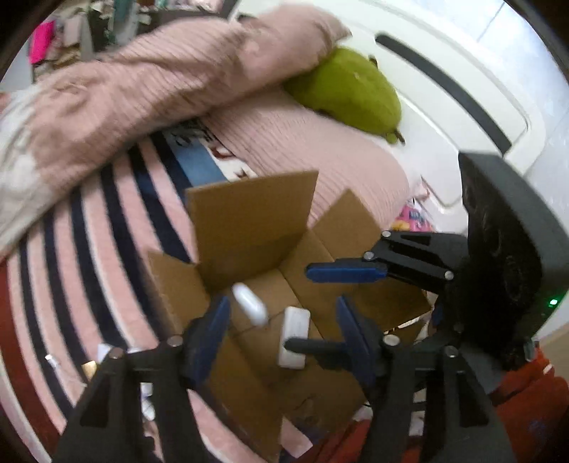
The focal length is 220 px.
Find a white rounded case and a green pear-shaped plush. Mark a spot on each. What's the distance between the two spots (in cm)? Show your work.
White rounded case: at (249, 303), depth ≈ 26.4 cm
Green pear-shaped plush: at (348, 89), depth ≈ 41.9 cm
Offset across the image ≈ 48.8 cm
Depth offset = 41.9 - 26.4 = 15.5 cm
Straight-line distance = √(offset across the image² + depth offset²) = √(48.8² + 15.5²) = 51.2 cm
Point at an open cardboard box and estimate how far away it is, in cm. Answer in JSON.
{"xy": [249, 221], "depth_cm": 19.0}
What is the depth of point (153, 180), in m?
0.328
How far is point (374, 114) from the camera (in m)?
0.441
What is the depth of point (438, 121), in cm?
43.9
